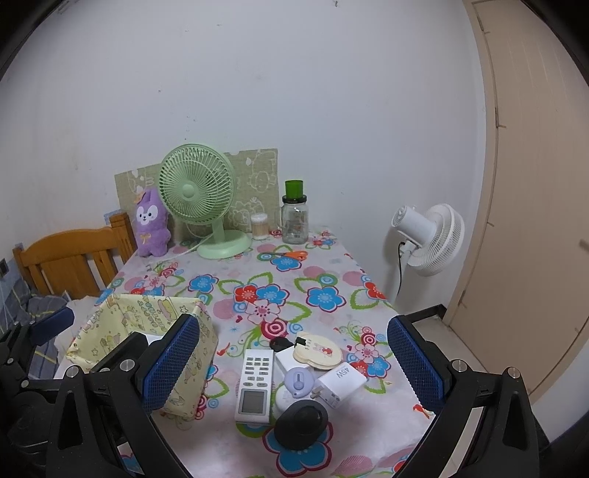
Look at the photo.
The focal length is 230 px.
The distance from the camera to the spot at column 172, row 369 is 7.6 cm.
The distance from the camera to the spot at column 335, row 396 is 23.3 cm.
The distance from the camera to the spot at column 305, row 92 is 60.9 cm.
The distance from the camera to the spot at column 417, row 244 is 74.6 cm.
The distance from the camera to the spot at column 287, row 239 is 68.3 cm.
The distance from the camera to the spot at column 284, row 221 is 66.6 cm.
